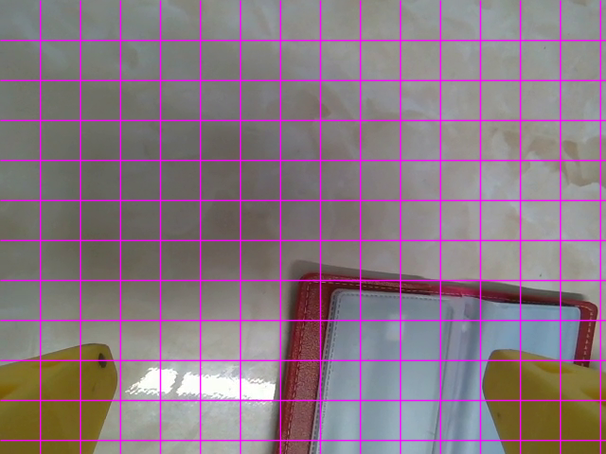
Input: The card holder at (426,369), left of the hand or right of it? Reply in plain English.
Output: I'm going with right.
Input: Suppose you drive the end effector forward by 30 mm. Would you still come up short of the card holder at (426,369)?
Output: Yep
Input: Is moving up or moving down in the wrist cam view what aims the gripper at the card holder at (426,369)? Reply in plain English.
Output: Camera frame says down.
